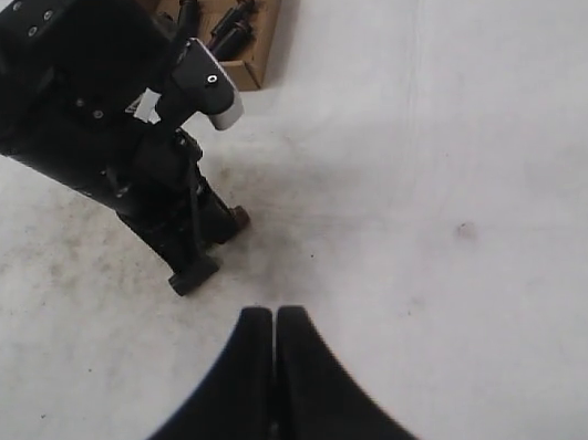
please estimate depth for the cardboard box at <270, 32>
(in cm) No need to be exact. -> approximately 51 cm
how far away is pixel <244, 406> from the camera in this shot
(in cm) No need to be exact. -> approximately 8 cm
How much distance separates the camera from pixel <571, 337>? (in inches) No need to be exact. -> approximately 14 in
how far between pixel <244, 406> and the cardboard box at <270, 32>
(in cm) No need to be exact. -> approximately 48 cm
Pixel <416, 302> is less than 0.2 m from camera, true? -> no
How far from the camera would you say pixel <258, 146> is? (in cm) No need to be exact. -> approximately 48 cm
